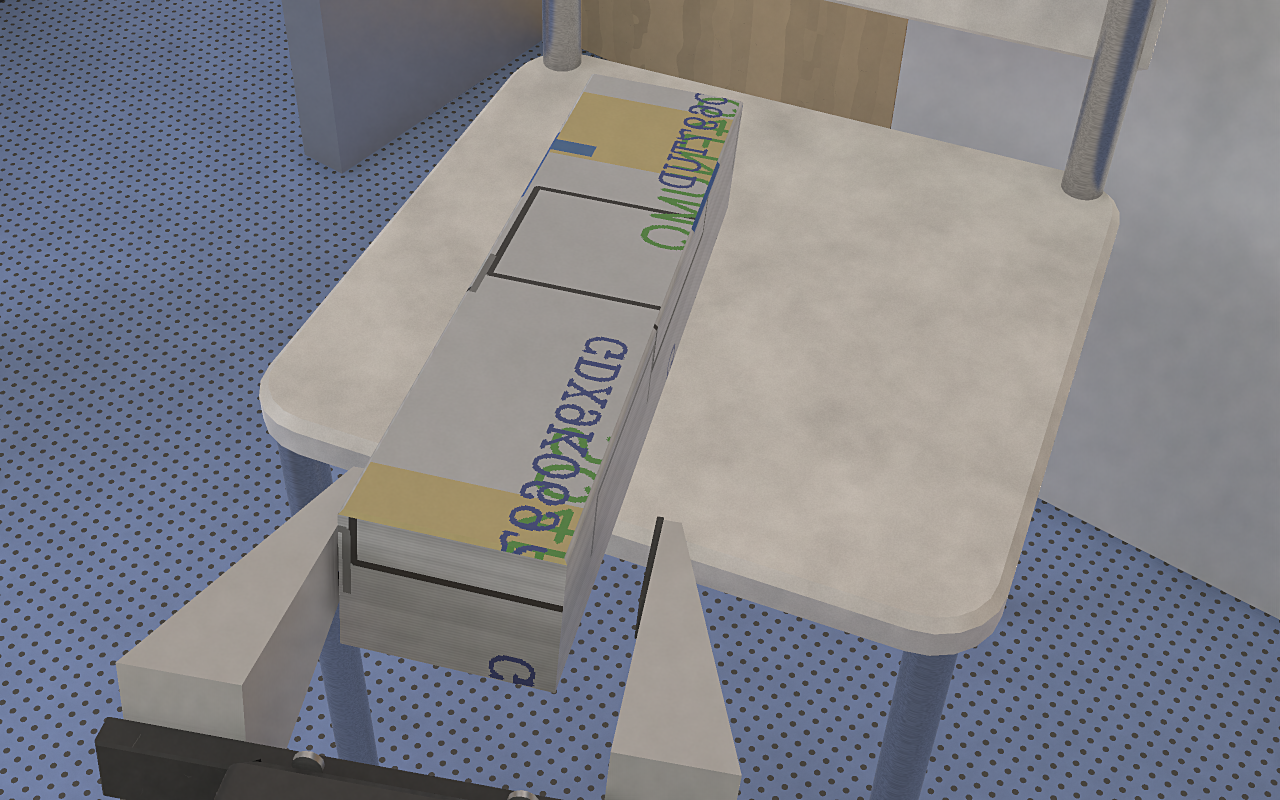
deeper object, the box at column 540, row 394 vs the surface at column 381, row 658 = the surface at column 381, row 658
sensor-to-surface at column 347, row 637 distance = 12.0 in
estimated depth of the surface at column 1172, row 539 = 55.8 in
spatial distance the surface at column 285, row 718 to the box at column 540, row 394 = 3.2 in
